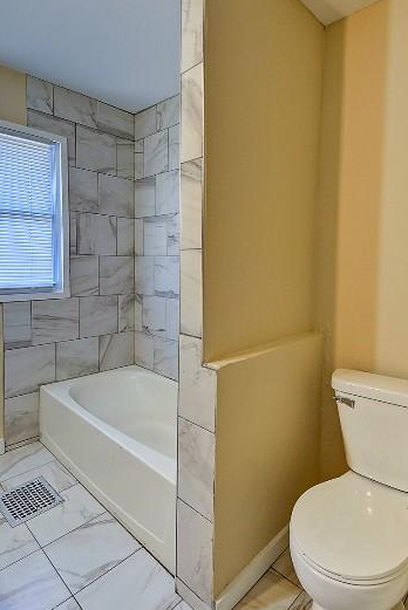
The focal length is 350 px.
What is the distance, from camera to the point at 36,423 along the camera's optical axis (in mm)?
2543

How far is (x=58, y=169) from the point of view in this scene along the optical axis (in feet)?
8.19

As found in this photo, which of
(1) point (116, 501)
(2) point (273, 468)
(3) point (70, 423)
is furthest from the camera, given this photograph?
(3) point (70, 423)

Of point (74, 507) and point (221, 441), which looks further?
point (74, 507)

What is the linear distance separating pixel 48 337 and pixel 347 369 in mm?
1966

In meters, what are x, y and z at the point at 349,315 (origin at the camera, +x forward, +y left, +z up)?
(1.61, -0.70, -0.05)

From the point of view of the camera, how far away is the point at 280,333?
1573 mm

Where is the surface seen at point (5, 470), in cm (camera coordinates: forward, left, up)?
(226, 116, -98)

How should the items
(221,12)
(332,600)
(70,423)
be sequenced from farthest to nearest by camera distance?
(70,423) > (221,12) > (332,600)

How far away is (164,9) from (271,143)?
2.83 feet

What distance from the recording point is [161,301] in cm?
272

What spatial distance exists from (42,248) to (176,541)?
6.46 feet

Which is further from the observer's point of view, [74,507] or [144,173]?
[144,173]

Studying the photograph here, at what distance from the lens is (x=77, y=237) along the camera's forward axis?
2.61 m

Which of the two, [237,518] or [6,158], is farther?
[6,158]

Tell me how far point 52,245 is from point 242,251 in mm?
1720

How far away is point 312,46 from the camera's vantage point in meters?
1.56

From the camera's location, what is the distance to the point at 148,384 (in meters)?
2.76

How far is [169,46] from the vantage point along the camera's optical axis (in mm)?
1908

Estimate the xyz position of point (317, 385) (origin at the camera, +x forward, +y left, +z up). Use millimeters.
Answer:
(1708, -570, -399)

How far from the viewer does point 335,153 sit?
1607 millimetres

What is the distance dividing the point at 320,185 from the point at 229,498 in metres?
1.44

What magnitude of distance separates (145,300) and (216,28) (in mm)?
1992
